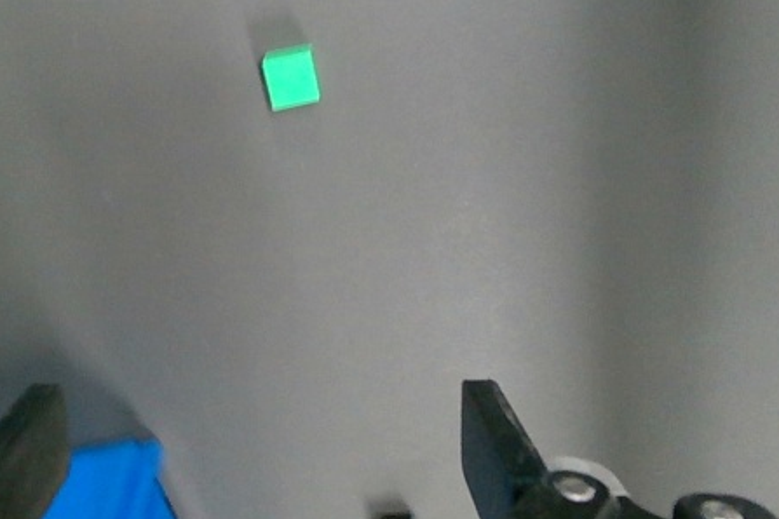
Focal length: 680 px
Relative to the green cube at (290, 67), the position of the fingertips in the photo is lower.
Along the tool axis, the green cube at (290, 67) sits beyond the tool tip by 32.6cm.
